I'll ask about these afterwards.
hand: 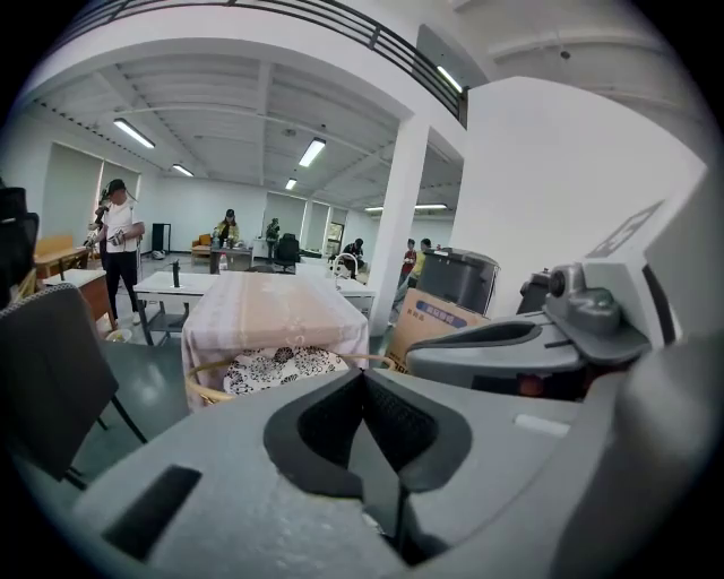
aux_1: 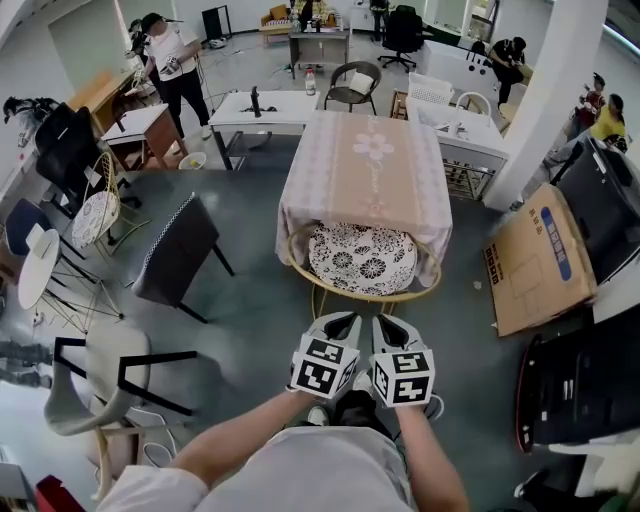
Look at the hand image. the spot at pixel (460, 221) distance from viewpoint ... 1.84 m
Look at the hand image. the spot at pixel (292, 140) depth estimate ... 2.34 m
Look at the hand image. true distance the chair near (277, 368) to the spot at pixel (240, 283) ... 0.46 m
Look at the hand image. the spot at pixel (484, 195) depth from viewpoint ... 1.57 m
